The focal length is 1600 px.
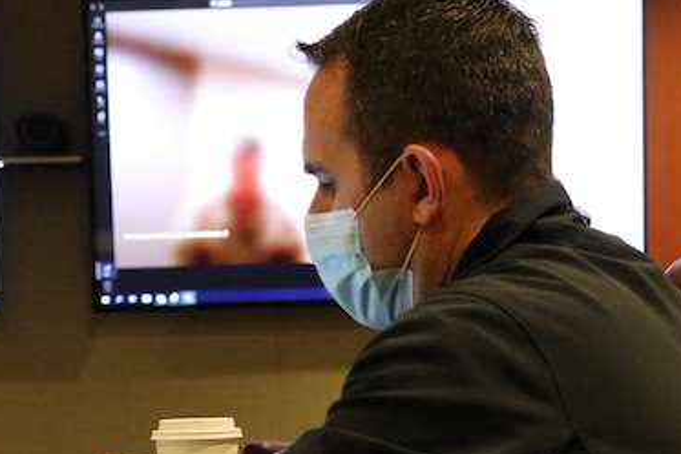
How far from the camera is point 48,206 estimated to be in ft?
15.2

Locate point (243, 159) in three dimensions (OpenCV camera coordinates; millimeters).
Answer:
(-277, -193, 4576)

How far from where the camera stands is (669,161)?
495 cm

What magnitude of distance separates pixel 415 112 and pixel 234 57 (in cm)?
297

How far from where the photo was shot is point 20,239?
460 centimetres

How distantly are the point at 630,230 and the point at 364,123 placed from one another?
10.2 feet

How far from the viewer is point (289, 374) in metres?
4.71

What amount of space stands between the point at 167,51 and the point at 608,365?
10.8ft

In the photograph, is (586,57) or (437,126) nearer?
(437,126)

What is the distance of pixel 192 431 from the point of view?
159 centimetres

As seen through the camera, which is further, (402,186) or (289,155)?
(289,155)

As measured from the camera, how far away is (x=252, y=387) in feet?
15.4

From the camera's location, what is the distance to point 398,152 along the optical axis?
1.65 metres

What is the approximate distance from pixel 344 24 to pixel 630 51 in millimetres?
3074

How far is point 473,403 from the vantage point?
1.32 m

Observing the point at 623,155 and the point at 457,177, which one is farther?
the point at 623,155

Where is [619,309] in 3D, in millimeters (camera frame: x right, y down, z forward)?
(245, 73, 1434)

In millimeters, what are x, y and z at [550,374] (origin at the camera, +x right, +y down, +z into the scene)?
(175, 124, 1356)

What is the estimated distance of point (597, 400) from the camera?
136cm

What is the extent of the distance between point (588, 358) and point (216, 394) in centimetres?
337

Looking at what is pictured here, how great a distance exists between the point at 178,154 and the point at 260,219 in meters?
0.30
